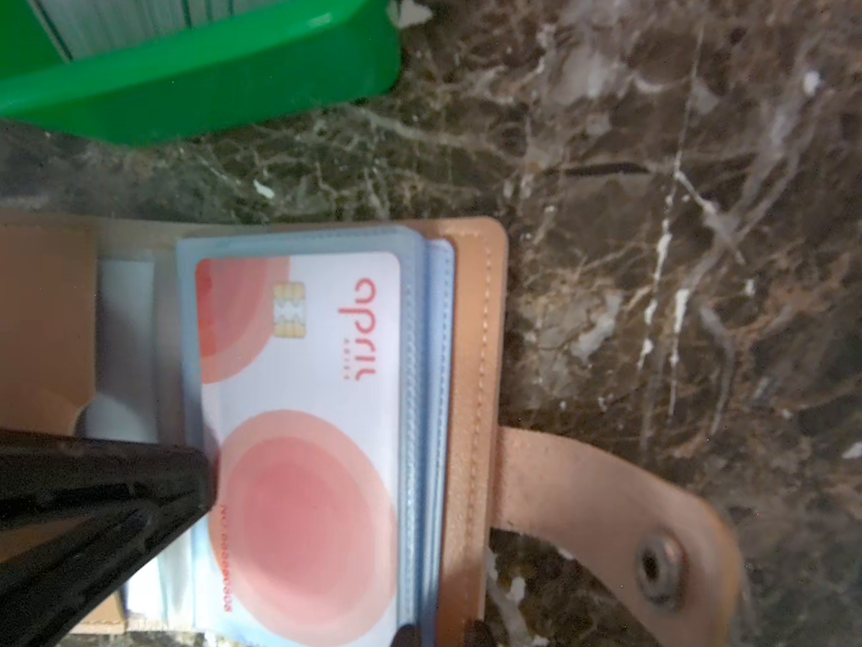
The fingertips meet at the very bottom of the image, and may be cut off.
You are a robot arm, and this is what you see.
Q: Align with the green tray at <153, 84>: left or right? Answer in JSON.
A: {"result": "left"}
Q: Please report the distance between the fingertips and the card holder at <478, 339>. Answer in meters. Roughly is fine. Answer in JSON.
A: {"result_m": 0.06}
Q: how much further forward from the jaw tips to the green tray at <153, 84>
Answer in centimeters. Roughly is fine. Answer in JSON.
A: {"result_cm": 3}
